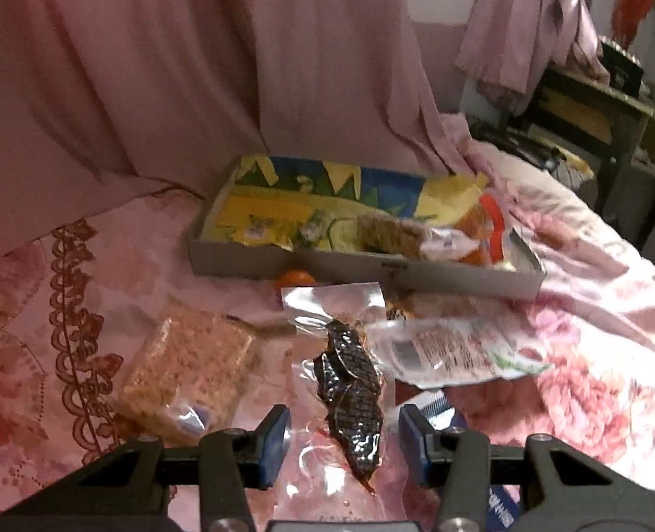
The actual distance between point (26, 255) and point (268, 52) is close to 15.7 inches.
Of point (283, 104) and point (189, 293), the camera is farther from point (283, 104).
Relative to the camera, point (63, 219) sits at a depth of 14.1 inches.
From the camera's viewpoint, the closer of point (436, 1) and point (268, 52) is point (268, 52).
